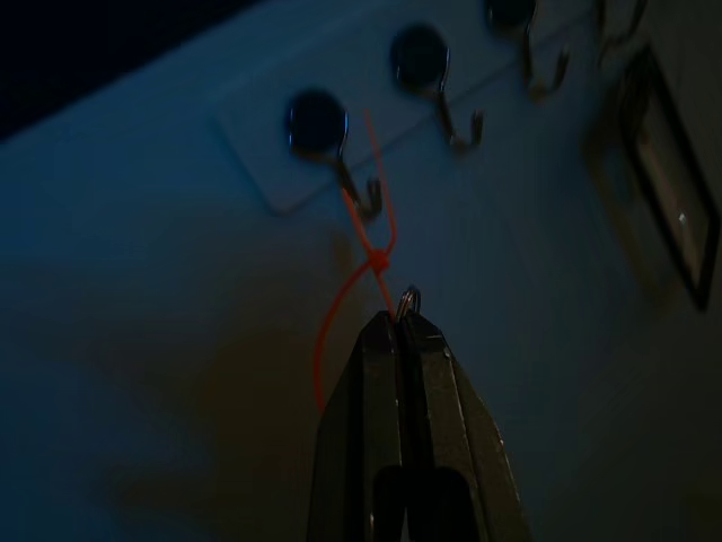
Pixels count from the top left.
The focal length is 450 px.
The distance from the camera to the spot at (x=473, y=175) is 16.3 cm.
The estimated depth of the spot at (x=366, y=365) from the camera is 8.4 cm.
By my estimate, the spot at (x=596, y=106) is 18.1 cm from the camera.
The spot at (x=326, y=452) sits 7.5 cm from the camera.
The range from the camera to the spot at (x=297, y=210) is 14.0 cm.
The camera is separated from the spot at (x=380, y=72) by 14.4 cm.
The range from the camera to the spot at (x=408, y=103) is 14.9 cm.
